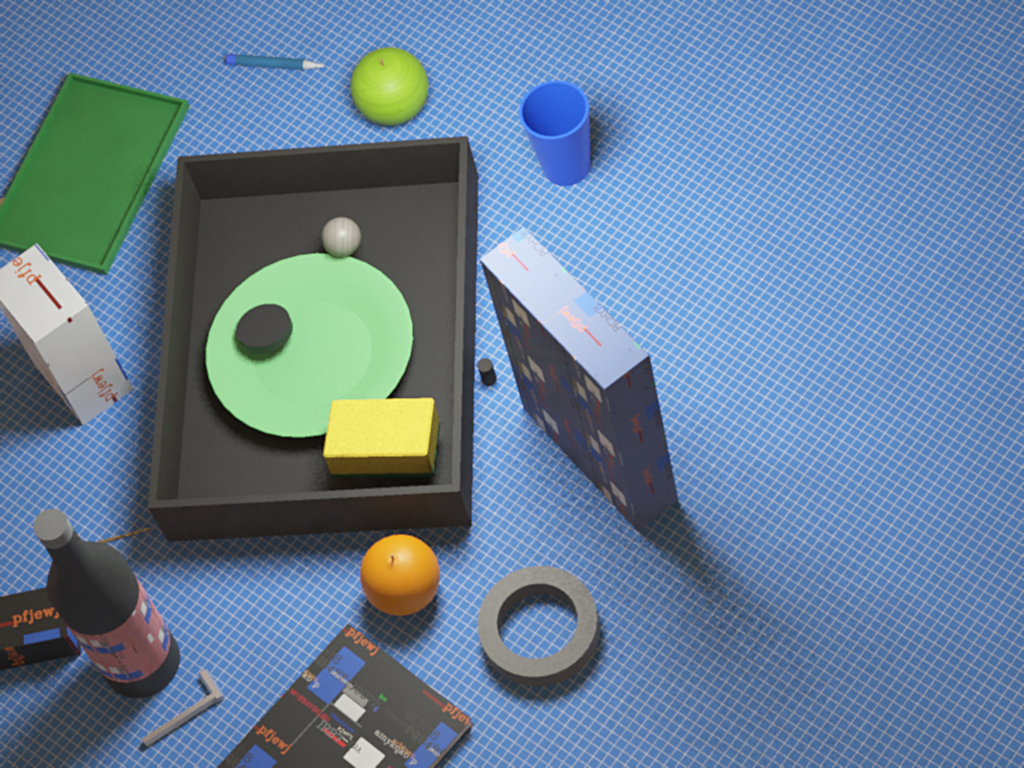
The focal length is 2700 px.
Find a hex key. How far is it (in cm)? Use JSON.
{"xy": [190, 711], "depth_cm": 252.9}
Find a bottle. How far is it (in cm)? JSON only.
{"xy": [107, 610], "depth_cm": 239.1}
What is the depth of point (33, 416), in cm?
271.9
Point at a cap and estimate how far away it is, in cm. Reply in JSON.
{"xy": [264, 328], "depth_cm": 269.3}
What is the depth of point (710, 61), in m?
2.811
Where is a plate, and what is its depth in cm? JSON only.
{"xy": [322, 347], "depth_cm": 270.2}
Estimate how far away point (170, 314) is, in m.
2.665
